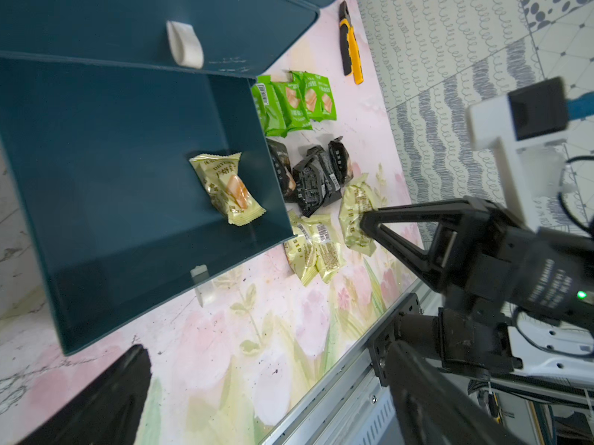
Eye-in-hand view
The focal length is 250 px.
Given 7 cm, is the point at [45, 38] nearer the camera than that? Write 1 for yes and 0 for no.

0

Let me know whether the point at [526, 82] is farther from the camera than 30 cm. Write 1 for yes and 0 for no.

1

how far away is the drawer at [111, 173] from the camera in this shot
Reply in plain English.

18.8 cm from the camera.

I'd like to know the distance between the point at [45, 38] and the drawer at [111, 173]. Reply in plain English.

Best guess: 10.2 cm.

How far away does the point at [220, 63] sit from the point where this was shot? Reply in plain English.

Depth: 17.9 cm.

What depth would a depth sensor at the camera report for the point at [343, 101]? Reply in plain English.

The camera is 49.8 cm from the point at [343, 101].

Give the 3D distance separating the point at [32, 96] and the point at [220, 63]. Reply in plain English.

Close to 13.7 cm.

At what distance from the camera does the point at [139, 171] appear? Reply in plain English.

About 20.4 cm from the camera.

